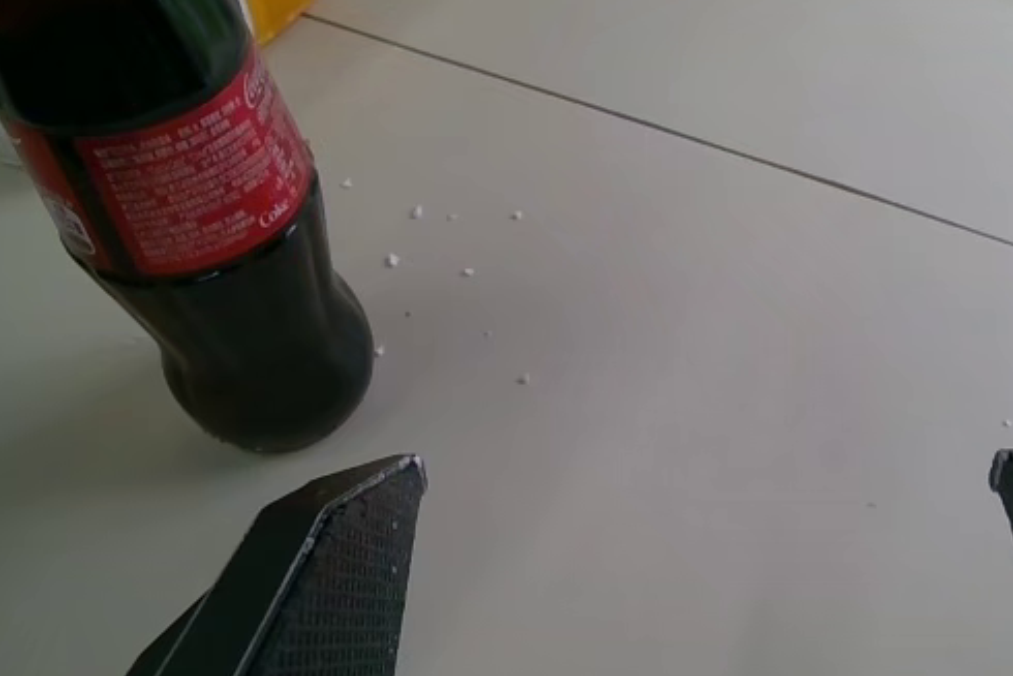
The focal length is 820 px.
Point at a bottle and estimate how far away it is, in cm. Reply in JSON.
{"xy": [114, 63], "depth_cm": 13.7}
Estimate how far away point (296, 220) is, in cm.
17.8
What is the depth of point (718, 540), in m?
0.221
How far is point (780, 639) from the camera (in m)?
0.204
